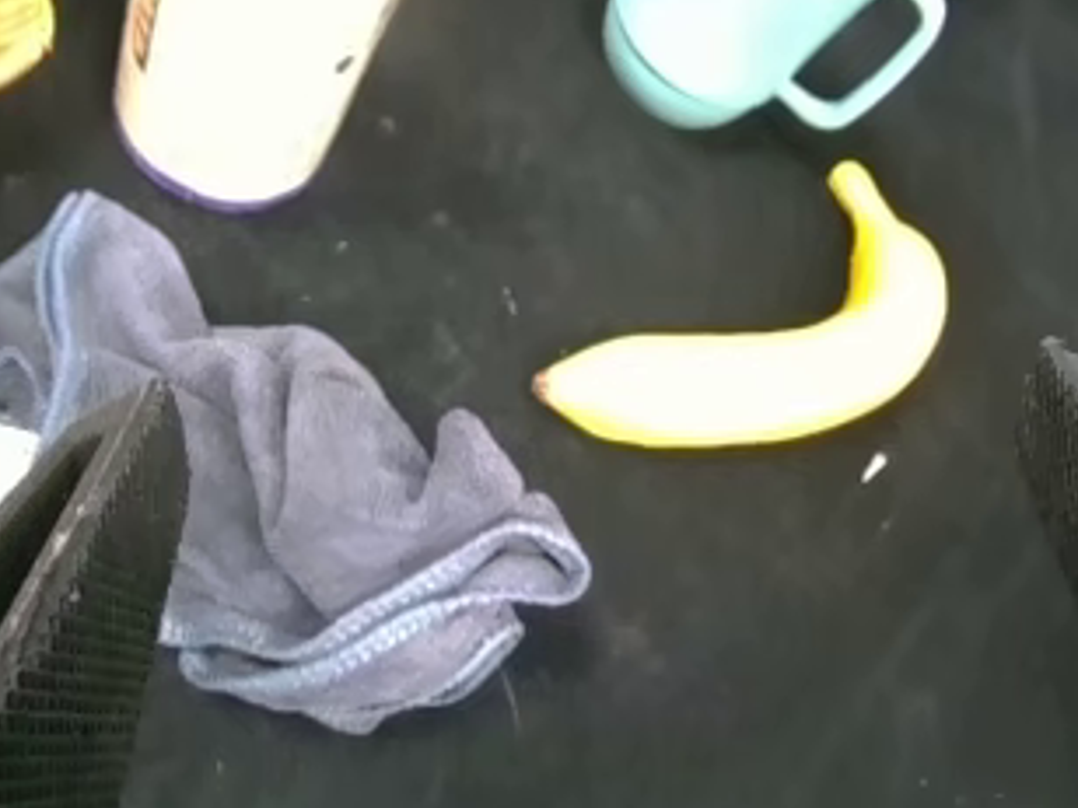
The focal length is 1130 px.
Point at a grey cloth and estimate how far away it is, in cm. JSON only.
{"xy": [372, 547], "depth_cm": 25.4}
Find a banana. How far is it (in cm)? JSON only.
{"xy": [659, 390], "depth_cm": 34.5}
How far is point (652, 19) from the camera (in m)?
0.388
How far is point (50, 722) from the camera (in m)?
0.088
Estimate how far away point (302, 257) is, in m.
0.338
